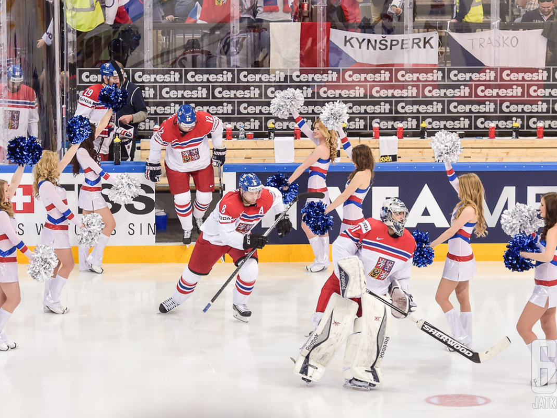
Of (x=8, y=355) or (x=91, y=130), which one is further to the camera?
(x=91, y=130)

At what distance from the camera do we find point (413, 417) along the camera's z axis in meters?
11.4

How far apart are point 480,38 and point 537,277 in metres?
14.4

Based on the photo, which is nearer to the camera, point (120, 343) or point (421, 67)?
point (120, 343)

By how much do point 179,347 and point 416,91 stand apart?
12.4m

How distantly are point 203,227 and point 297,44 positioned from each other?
10733 mm

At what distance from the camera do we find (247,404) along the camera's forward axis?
472 inches

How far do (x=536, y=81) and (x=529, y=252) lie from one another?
14207 millimetres

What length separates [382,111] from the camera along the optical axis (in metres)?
26.5

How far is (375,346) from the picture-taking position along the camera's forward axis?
40.4 feet

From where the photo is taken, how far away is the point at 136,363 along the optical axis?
1392 centimetres

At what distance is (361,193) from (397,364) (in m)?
5.92

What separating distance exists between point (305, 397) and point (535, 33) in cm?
1557

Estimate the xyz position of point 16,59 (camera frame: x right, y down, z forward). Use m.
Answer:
(-4.02, -2.29, 25.71)

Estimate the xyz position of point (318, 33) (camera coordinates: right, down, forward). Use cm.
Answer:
(63, -279, 2669)

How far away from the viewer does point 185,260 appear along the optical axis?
21922 mm

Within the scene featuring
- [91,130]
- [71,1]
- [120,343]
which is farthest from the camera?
[71,1]

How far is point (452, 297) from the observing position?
18483 millimetres

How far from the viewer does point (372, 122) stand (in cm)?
2648

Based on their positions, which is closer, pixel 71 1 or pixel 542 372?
pixel 542 372

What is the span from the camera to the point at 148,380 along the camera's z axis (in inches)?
515

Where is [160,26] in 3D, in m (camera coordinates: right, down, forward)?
(-1.85, -2.85, 26.22)

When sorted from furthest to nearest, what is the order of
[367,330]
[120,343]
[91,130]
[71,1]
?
[71,1] > [91,130] > [120,343] > [367,330]
